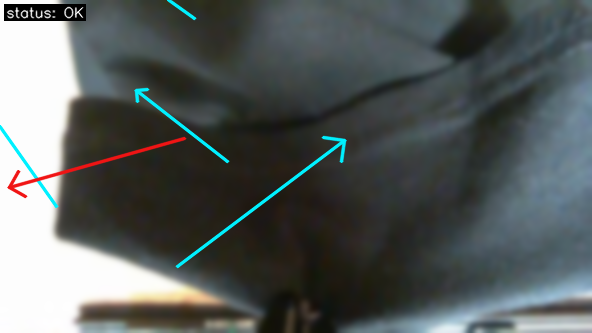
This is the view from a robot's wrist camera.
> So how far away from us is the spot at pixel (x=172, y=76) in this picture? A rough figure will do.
approximately 193 millimeters
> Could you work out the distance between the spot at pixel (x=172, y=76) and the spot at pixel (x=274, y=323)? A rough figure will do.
approximately 152 millimeters
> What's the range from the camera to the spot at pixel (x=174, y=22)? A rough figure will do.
approximately 179 millimeters
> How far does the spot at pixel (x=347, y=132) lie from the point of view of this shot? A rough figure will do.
approximately 190 millimeters
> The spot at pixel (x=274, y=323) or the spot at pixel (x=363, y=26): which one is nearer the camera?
the spot at pixel (x=274, y=323)
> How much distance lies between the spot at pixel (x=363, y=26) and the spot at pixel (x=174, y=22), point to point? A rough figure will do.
approximately 88 millimeters
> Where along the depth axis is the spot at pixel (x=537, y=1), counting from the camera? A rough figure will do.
approximately 172 millimeters
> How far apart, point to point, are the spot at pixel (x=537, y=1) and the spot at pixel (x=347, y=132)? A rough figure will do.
approximately 104 millimeters
